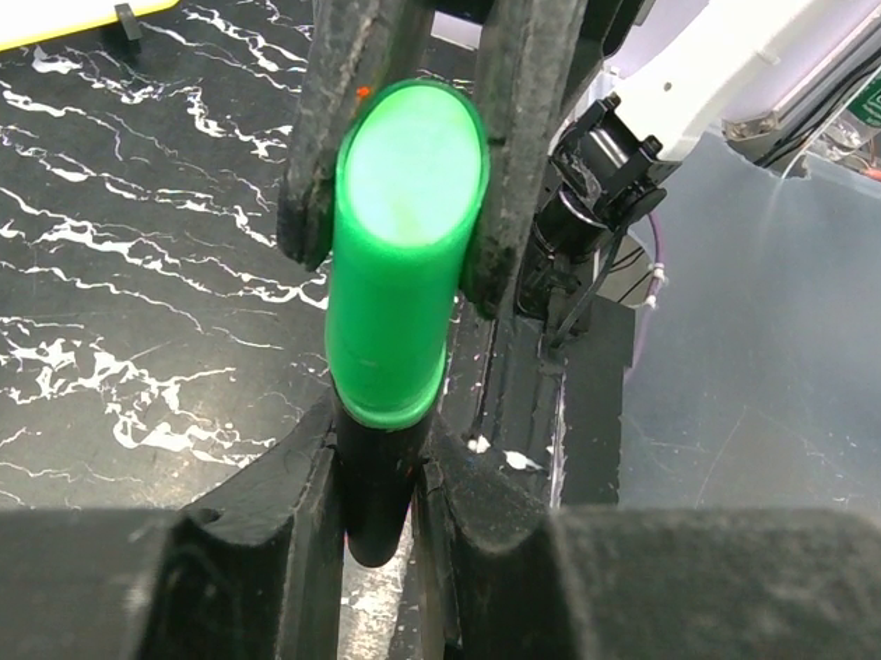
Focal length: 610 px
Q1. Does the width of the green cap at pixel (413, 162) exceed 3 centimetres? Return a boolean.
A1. False

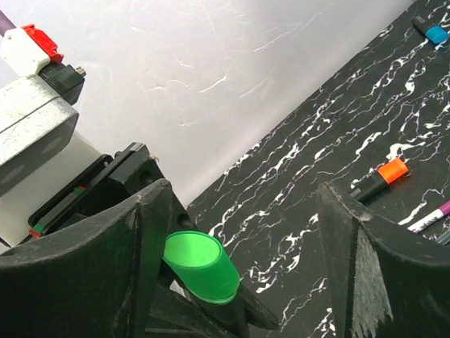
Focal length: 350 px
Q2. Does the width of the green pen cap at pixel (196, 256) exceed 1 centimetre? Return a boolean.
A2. True

